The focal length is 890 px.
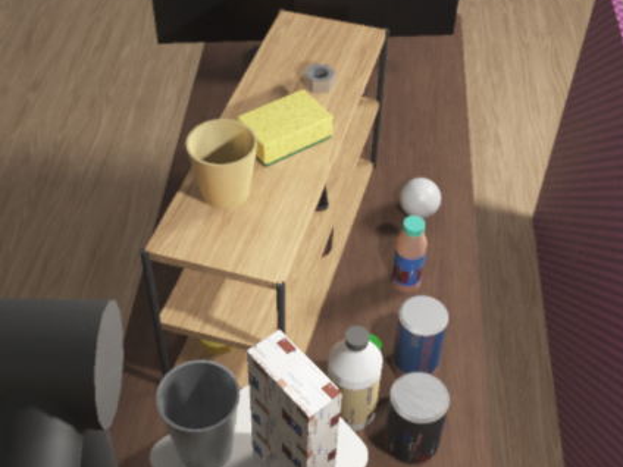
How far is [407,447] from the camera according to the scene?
3.725ft

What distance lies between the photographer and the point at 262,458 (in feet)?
3.182

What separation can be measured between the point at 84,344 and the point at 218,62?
3.922 ft

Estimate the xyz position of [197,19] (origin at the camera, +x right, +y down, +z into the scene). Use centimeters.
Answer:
(-20.7, -38.9, 161.6)

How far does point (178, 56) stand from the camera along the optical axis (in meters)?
2.765

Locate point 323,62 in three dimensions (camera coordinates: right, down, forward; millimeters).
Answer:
(18, -248, 1284)

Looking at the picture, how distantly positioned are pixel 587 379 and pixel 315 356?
689 millimetres

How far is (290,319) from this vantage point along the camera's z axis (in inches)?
44.80

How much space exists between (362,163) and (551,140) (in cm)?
116.9

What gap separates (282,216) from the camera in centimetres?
107.4

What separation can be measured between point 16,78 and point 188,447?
79.98 inches

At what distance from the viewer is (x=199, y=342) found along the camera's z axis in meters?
1.275

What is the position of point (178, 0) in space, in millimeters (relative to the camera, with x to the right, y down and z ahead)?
(-237, -415, 1584)

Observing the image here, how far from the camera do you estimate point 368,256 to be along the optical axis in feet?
4.630

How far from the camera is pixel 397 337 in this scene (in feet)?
3.961

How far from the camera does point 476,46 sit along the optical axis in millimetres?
2832

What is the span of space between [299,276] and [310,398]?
0.388m
